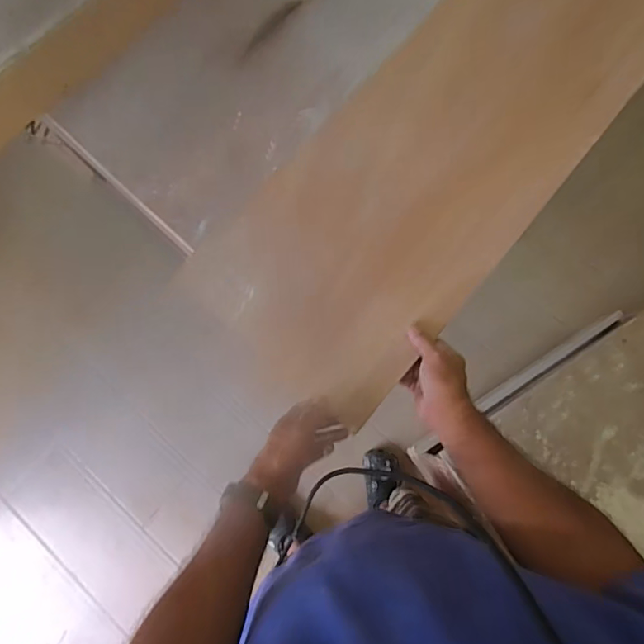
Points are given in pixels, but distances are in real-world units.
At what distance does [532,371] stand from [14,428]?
4.489 feet

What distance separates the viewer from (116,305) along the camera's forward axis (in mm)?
1471

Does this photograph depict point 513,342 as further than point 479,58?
Yes

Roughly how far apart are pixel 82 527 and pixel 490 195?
126.9 centimetres

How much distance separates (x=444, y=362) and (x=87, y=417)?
1.167m

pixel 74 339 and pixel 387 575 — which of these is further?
pixel 74 339

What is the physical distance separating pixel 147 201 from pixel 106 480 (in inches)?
36.94

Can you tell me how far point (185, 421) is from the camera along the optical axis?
1.381 m

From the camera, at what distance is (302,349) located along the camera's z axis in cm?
61.0

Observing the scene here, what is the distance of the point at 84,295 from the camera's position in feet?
4.832

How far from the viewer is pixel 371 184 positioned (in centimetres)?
64.1

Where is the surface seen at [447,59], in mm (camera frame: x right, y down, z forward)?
(177, -369, 671)

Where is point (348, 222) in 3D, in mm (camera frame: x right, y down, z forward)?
(34, -130, 629)

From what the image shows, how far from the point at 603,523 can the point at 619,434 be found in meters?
0.407

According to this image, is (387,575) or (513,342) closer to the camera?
(387,575)

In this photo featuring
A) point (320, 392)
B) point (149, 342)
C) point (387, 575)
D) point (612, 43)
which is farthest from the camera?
point (149, 342)

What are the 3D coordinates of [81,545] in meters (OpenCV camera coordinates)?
(-0.610, 0.565, 1.283)

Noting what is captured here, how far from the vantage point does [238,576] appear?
0.437 metres

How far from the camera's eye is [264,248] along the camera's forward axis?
622 mm

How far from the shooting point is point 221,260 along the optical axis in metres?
0.620

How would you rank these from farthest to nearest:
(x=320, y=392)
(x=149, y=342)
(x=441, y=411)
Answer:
(x=149, y=342), (x=320, y=392), (x=441, y=411)

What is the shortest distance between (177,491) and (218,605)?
0.995 metres

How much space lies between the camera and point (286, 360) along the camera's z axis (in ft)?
1.999
